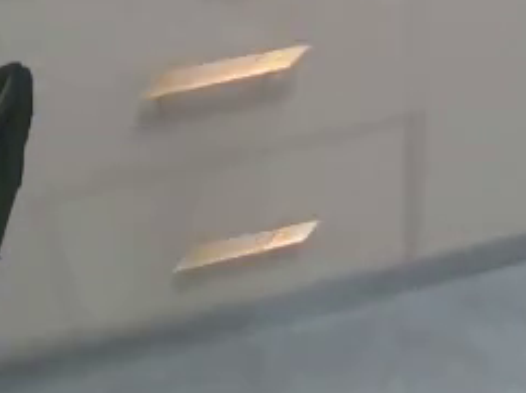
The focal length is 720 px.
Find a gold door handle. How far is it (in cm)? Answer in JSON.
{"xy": [184, 79], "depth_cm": 68.3}
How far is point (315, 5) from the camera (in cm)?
67.8
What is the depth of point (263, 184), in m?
0.77
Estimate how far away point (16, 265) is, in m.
0.75
